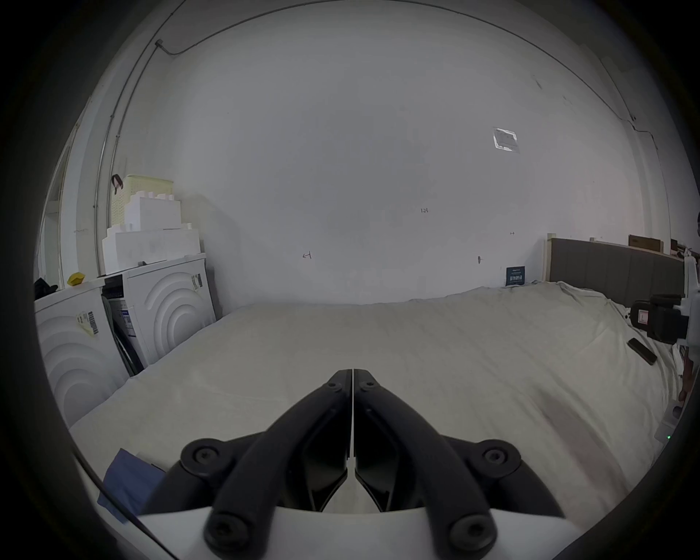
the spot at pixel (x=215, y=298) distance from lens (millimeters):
1134
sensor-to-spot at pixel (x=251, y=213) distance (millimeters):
1027
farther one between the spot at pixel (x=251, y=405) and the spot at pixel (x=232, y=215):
spot at pixel (x=232, y=215)
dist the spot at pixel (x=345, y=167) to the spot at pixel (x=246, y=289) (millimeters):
872
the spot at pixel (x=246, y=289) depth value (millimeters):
1115
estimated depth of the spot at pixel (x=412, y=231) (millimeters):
1031
